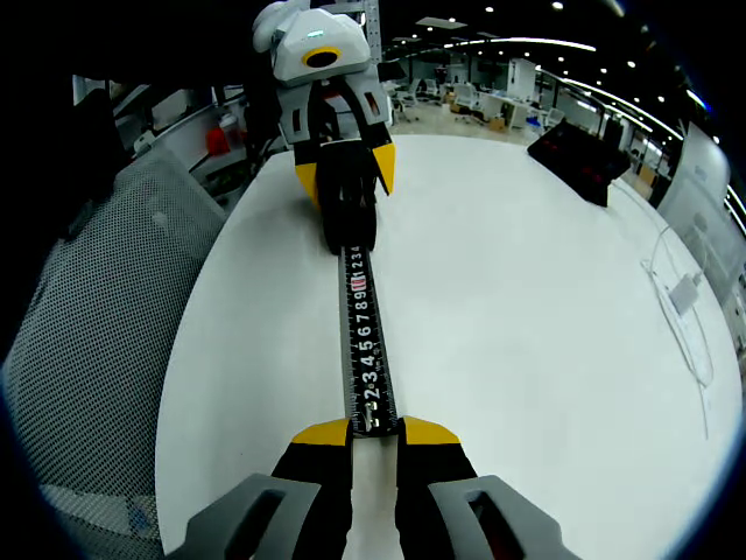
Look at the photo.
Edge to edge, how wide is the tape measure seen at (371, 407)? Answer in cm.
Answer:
I'd say 2.4 cm.
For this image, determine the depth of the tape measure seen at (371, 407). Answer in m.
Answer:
The depth is 0.119 m.
